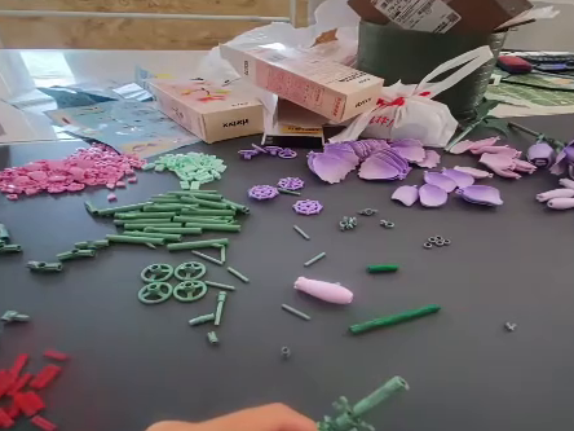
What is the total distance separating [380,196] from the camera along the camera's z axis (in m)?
0.434

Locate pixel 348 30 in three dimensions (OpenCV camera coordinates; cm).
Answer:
(12.7, -50.1, 78.0)

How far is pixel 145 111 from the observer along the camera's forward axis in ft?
2.147

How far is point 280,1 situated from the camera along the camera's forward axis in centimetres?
207.7

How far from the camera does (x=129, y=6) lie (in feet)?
7.137

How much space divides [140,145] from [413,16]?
47.4 cm

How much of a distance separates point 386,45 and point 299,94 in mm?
237

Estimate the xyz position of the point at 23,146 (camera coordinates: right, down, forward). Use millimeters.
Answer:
(-326, -118, 556)

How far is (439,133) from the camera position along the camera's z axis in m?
0.536

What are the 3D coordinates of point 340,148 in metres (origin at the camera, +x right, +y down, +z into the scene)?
(0.068, -0.111, 0.494)

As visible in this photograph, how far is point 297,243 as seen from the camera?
0.373 metres

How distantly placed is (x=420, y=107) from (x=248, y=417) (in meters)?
0.523

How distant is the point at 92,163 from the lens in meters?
0.495

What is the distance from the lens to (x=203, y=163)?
49.2 cm

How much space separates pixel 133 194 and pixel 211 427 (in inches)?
13.35

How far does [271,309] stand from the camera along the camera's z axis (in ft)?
1.018

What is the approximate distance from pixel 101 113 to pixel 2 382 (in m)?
0.514
